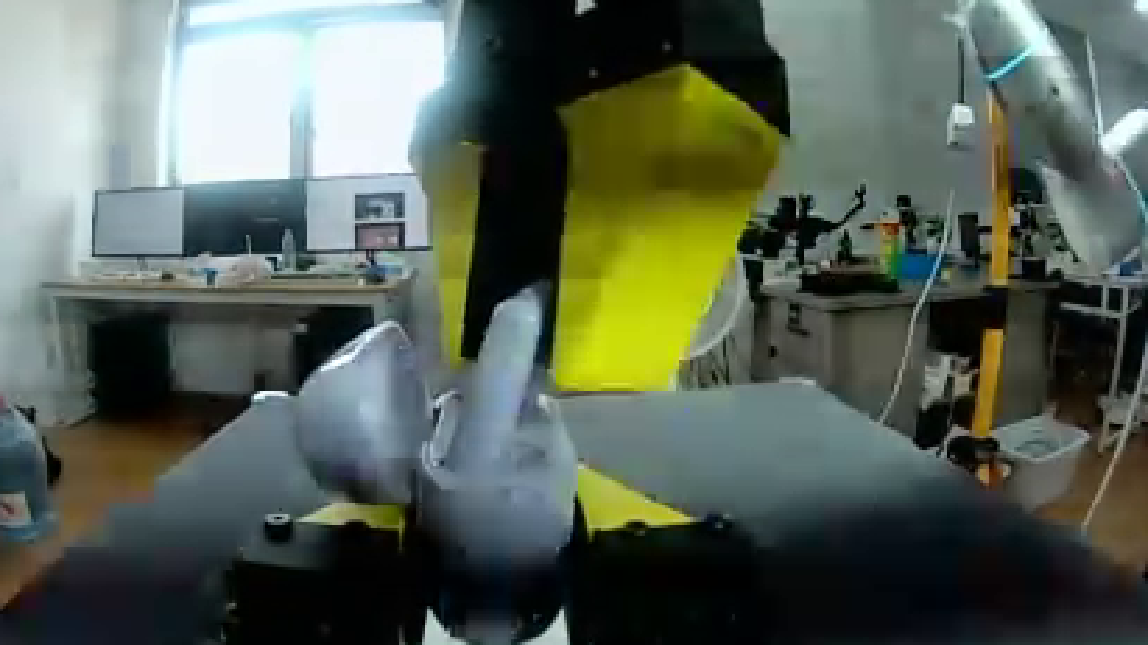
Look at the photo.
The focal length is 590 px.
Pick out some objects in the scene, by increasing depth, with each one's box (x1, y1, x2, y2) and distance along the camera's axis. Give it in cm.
computer monitor: [92, 187, 184, 257]; 254.1 cm
computer monitor: [182, 179, 307, 257]; 255.7 cm
computer monitor: [307, 173, 430, 254]; 256.1 cm

